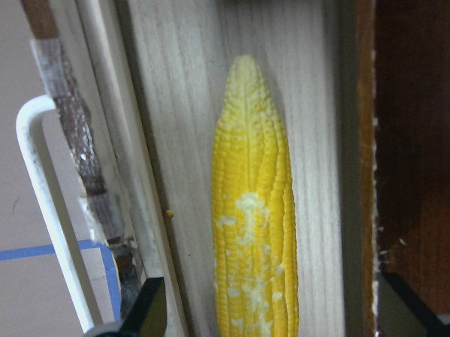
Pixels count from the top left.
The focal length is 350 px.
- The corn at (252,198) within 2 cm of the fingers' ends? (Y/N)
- N
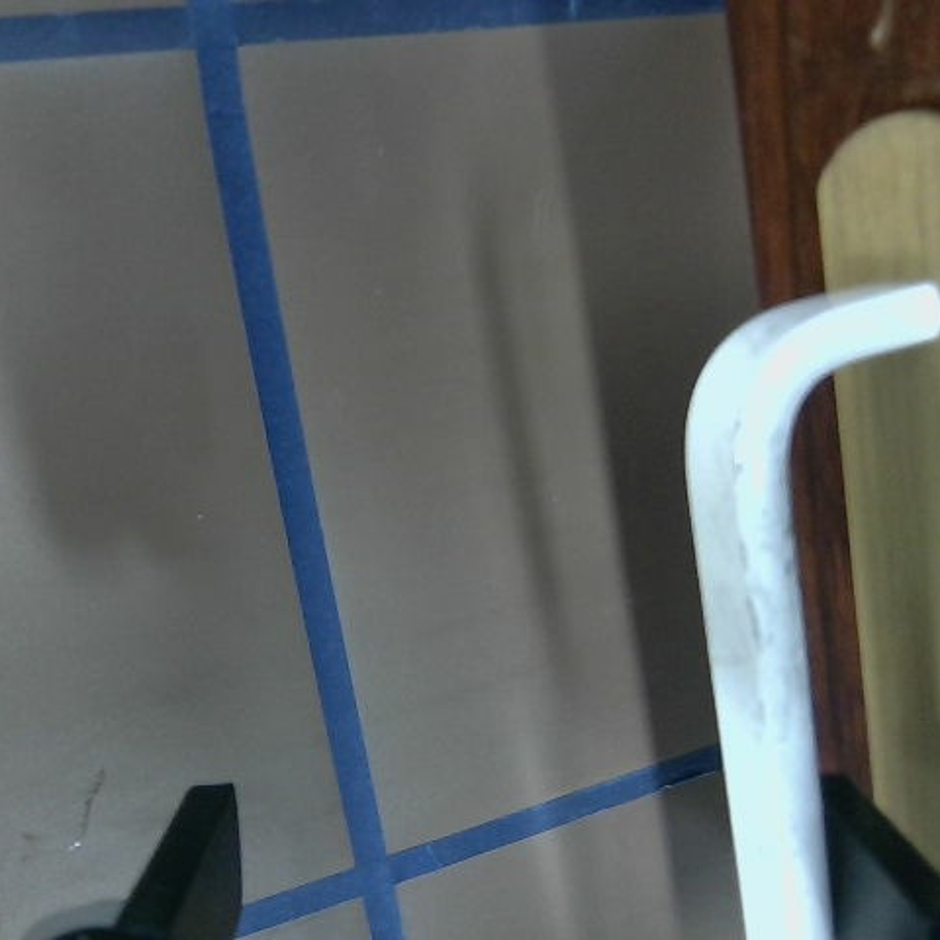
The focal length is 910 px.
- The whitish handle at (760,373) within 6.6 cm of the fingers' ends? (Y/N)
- N
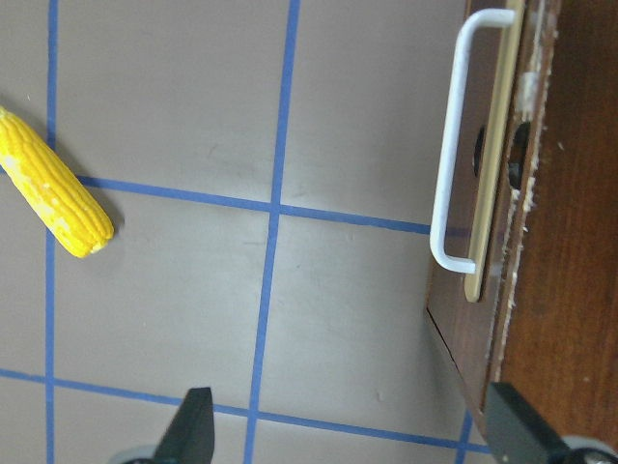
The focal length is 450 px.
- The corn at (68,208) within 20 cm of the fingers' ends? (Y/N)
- N
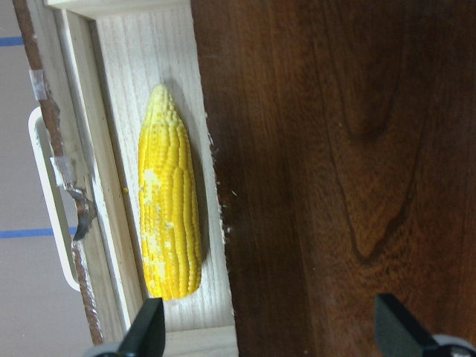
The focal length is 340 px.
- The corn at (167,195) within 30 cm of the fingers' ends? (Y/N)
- Y
